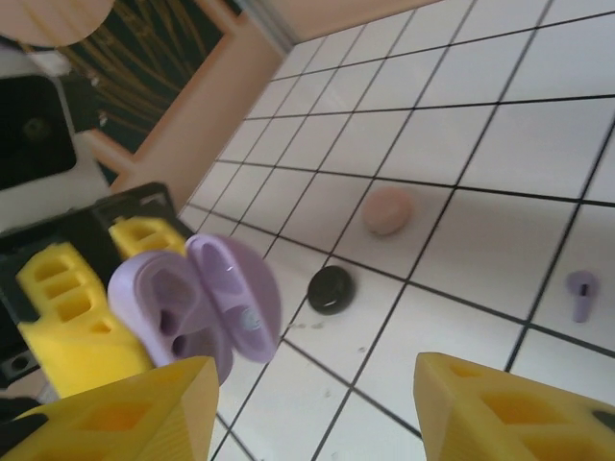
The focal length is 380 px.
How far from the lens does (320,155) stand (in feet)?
1.695

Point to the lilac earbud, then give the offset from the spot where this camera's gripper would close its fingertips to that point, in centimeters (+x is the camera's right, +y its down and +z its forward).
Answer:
(579,293), offset (16.8, 0.2, 14.1)

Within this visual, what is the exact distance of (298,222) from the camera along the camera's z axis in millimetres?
468

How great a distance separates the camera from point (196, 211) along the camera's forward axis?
66.7 centimetres

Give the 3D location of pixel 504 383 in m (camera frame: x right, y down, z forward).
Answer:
(0.038, 0.029, 0.072)

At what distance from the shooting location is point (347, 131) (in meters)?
0.505

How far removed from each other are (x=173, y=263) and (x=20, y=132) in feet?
0.271

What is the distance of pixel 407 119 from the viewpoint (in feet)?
1.443

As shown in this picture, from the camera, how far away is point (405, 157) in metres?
0.411

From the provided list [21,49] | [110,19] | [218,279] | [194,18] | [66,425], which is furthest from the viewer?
[194,18]

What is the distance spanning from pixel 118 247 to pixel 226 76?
0.714 meters

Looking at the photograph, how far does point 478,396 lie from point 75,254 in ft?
0.458

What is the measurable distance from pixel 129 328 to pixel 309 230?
1.110 ft

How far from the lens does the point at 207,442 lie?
8.6cm

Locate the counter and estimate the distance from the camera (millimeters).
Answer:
(461,144), 371 millimeters

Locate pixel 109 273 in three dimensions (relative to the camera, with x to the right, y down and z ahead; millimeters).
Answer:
(-77, 15, 147)

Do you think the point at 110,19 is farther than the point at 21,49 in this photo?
Yes

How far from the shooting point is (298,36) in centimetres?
81.9

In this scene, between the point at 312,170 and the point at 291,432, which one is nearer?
the point at 291,432
